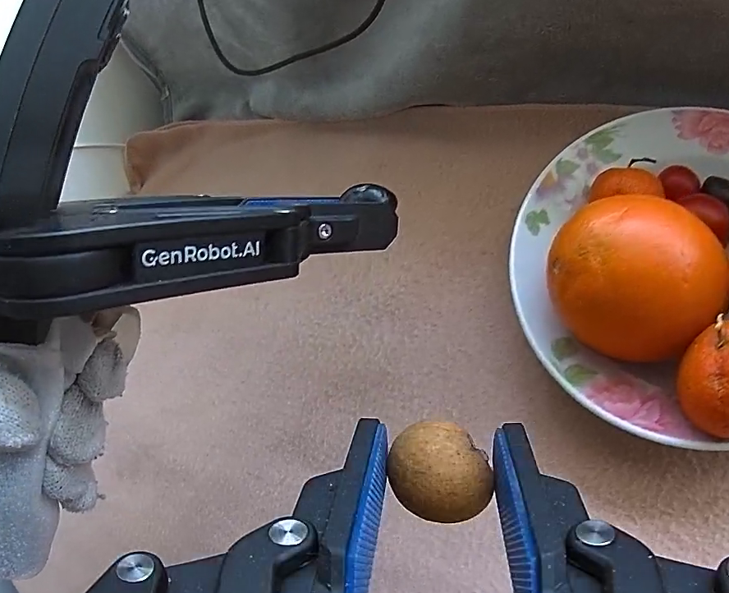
Which one is closer up, the point at (354, 130) or the point at (566, 78)? Answer: the point at (566, 78)
Compare the small brown round fruit at (442, 471) with the point at (504, 31): which one is closer to the camera? Answer: the small brown round fruit at (442, 471)
Which one's further back, the point at (565, 77) or the point at (291, 333)? Answer: the point at (291, 333)
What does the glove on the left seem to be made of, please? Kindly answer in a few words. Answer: Knitted fabric
depth of the point at (407, 46) Answer: 10.7 in
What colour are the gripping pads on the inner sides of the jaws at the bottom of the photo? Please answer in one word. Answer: Blue
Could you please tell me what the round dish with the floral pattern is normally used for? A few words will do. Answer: Serving or holding food
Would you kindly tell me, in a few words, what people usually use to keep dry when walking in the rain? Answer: An umbrella or raincoat
